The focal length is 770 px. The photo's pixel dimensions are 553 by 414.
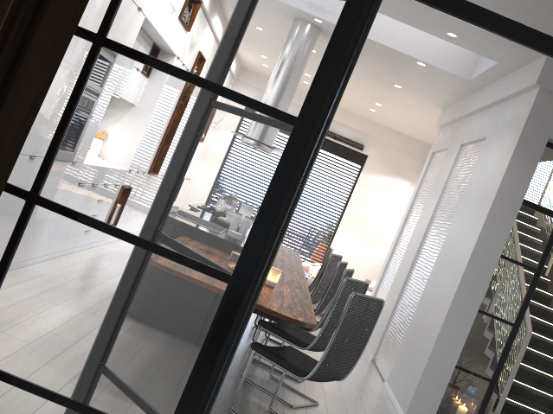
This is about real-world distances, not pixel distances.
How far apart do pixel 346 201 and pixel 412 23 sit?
7972mm

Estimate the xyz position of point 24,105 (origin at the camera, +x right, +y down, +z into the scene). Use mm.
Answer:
(-625, -252, 1920)

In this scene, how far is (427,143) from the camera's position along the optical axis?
581 inches

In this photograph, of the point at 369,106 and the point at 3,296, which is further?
the point at 369,106

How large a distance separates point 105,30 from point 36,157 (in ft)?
1.42

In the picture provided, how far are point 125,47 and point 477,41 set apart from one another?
5196 millimetres

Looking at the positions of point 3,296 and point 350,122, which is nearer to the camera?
point 3,296

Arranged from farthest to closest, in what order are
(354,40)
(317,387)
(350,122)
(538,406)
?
1. (350,122)
2. (538,406)
3. (317,387)
4. (354,40)

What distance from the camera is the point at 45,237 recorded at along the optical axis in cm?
232

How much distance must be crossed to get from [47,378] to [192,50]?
1072mm

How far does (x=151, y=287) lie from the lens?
2.32 meters

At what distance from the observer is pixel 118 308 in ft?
7.61

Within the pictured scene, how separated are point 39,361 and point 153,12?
1.10 meters

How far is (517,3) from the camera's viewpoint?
2.29 meters

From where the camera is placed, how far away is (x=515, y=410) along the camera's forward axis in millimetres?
7937

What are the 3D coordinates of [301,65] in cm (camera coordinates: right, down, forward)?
(8, -43, 230)

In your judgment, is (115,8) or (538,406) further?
(538,406)

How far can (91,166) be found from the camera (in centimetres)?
231

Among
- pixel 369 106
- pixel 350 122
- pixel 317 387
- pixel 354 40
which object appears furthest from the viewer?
pixel 350 122

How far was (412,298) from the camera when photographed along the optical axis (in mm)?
8159

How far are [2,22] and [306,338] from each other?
14.1 ft

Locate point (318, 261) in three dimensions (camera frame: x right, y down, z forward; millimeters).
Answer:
(834, 1067, 15064)

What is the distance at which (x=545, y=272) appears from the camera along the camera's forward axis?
10550mm
